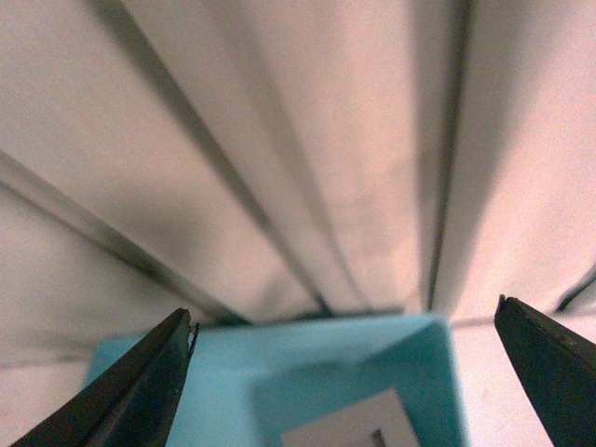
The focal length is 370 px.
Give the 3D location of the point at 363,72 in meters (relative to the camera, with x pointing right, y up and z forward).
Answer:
(0.019, 0.046, 0.110)

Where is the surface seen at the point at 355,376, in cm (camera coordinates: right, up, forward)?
(5.2, -13.5, 33.5)

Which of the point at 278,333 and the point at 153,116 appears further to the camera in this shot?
the point at 278,333

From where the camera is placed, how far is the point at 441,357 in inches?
9.75

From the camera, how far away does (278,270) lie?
239mm

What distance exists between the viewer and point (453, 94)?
116mm

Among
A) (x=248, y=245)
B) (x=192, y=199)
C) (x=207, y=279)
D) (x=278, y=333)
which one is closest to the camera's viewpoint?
(x=192, y=199)

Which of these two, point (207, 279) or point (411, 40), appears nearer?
point (411, 40)

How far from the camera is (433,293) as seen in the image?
26.0 cm

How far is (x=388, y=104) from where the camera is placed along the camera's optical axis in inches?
4.73

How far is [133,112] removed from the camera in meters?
0.128

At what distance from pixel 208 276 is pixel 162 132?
109 millimetres

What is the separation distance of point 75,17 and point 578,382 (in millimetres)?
149

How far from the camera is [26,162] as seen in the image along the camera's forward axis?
13.2 cm

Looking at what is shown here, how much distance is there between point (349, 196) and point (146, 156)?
0.272 feet

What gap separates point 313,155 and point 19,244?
0.587ft

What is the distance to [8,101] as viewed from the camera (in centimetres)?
11.6

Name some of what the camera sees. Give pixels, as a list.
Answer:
- pleated curtain (280, 141)
